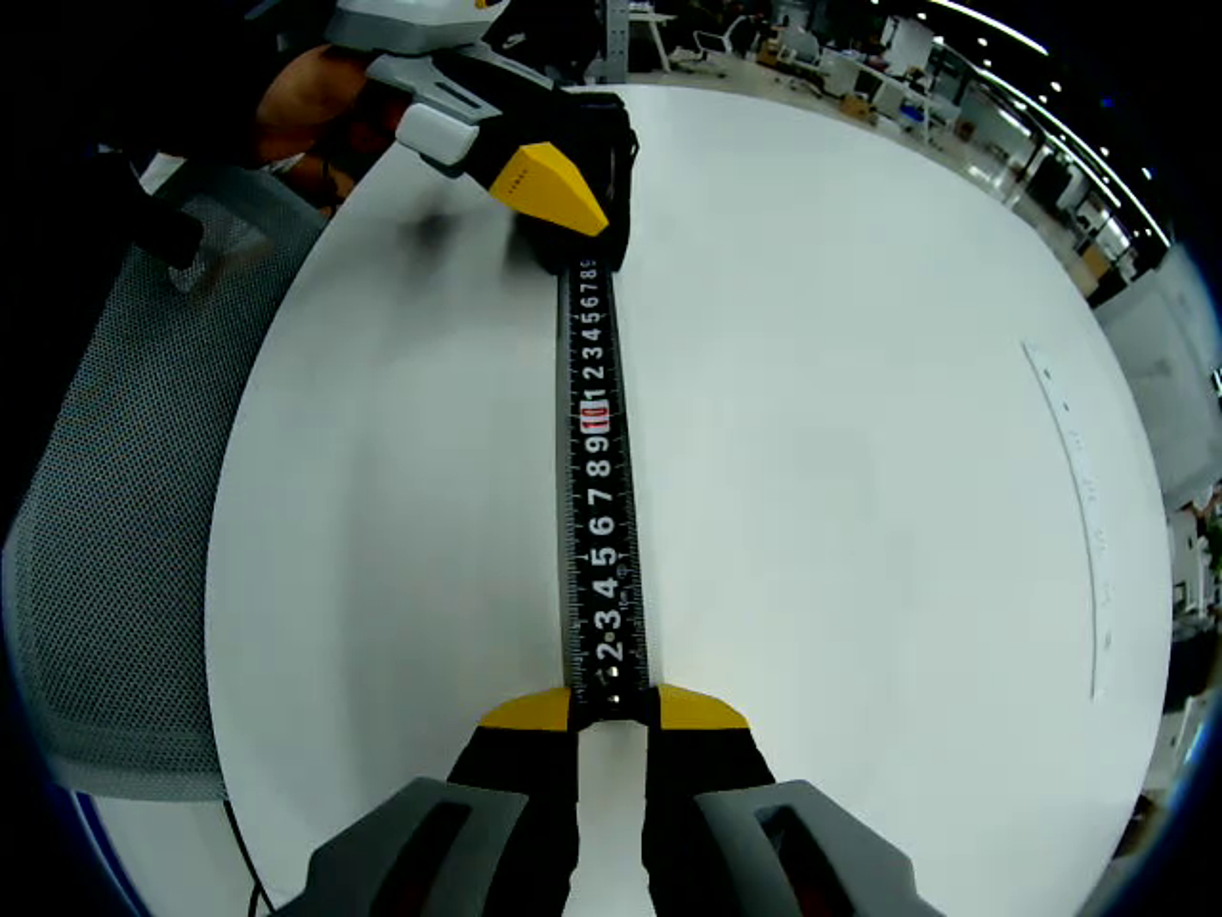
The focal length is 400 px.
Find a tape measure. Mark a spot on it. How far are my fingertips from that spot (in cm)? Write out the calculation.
Where the fingertips would meet: pixel (627, 670), depth: about 12.5 cm
Tape measure: pixel (604, 606), depth: about 11.2 cm
Ahead = object depth - fingertip depth = 11.2 - 12.5 = -1.3 cm
Right of the fingertips: about -0.7 cm
Down from the fingertips: about -2.7 cm
Total distance = sqrt(ahead^2 + right^2 + down^2) = sqrt((-1.3)^2 + (-0.7)^2 + (-2.7)^2) = 3.1 cm
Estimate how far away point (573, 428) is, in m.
0.129
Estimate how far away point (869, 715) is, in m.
0.115
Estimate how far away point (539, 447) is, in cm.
14.6
